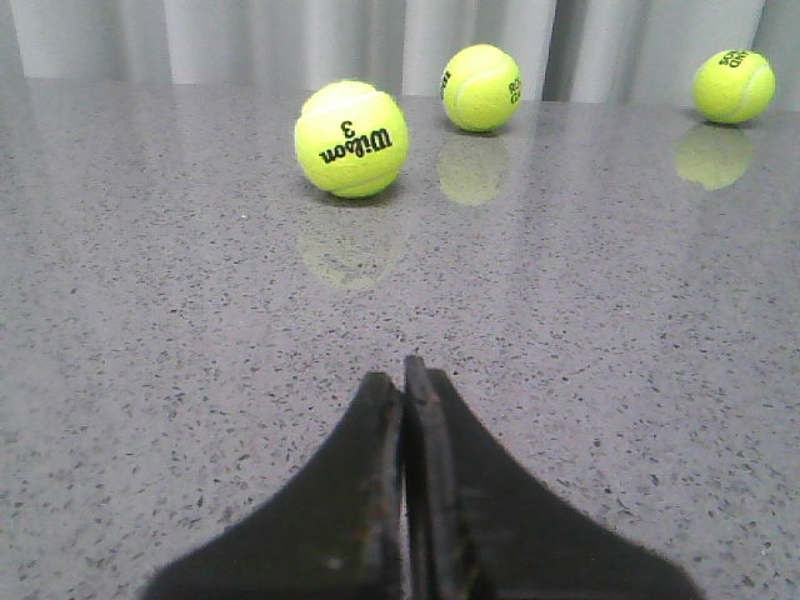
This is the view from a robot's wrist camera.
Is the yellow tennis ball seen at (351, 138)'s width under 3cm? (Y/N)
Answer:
N
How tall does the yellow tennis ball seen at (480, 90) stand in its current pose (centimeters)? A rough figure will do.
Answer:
6
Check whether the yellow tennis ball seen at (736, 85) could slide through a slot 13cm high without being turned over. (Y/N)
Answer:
Y
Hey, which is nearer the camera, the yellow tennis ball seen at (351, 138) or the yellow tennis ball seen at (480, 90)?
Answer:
yellow tennis ball seen at (351, 138)
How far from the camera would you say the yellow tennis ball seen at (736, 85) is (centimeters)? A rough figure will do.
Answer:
53
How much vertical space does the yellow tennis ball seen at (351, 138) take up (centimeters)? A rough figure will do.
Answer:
6
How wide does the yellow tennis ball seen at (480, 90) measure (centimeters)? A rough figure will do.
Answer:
6
